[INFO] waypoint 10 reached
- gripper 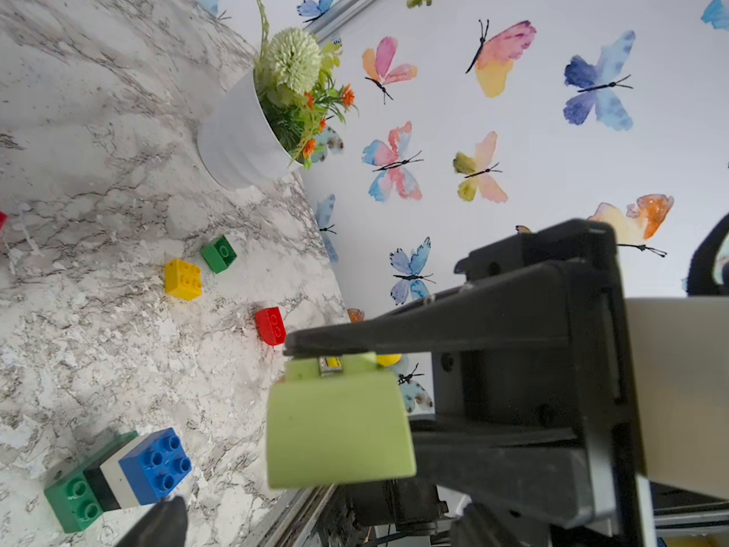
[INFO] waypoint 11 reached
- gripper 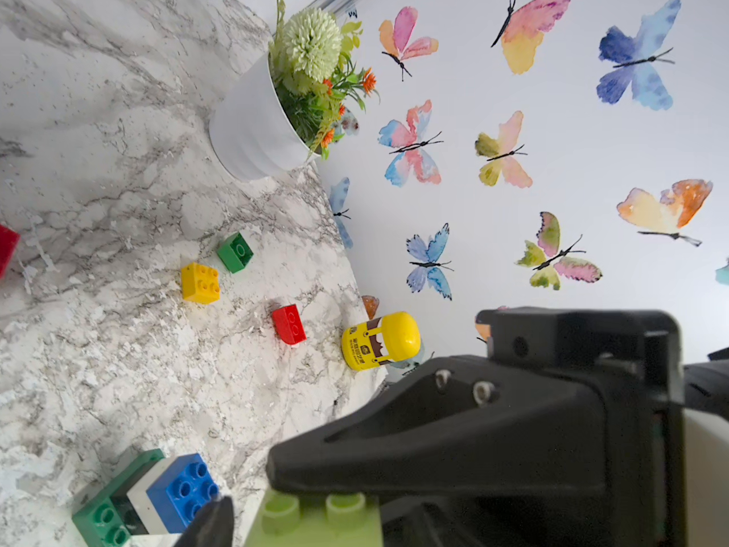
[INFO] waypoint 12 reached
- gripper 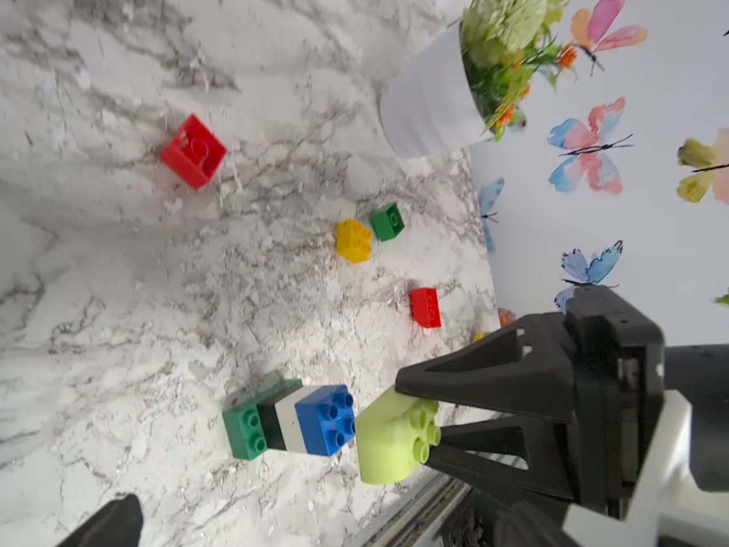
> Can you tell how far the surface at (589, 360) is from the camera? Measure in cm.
The distance from the camera to the surface at (589, 360) is 16 centimetres.
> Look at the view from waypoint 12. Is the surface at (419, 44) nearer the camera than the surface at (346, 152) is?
No
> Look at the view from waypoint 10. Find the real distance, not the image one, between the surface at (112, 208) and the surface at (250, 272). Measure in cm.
The segment joining the surface at (112, 208) and the surface at (250, 272) has a length of 20 centimetres.
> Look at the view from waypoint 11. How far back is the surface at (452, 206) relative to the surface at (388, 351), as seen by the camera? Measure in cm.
The surface at (452, 206) is farther from the camera than the surface at (388, 351) by 17 centimetres.
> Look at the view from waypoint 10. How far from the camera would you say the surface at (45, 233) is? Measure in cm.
The distance from the camera to the surface at (45, 233) is 27 centimetres.
